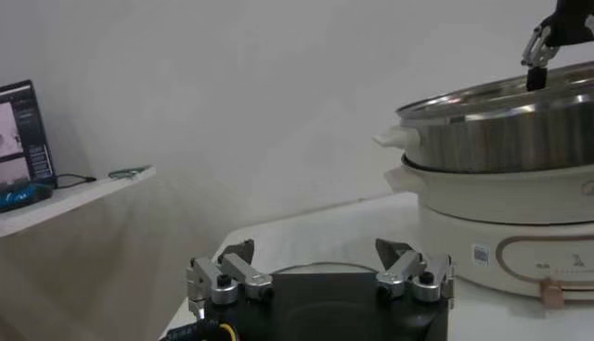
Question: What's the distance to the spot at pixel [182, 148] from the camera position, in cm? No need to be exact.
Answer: 76

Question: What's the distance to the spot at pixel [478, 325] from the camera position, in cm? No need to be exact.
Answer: 31

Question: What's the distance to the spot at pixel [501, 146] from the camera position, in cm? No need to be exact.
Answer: 29

